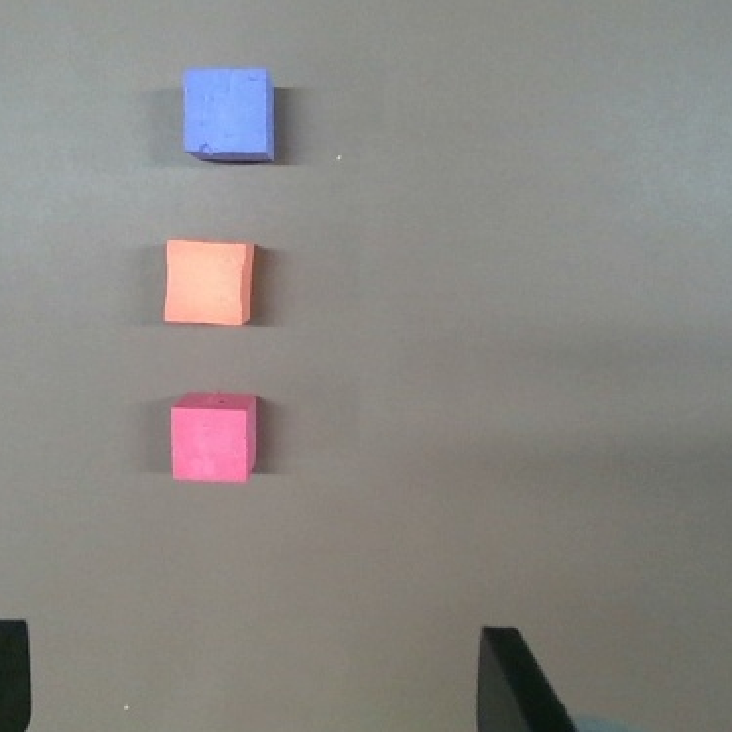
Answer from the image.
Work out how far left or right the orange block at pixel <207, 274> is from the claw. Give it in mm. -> 62 mm to the left
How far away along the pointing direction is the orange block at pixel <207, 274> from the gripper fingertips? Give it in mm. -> 419 mm
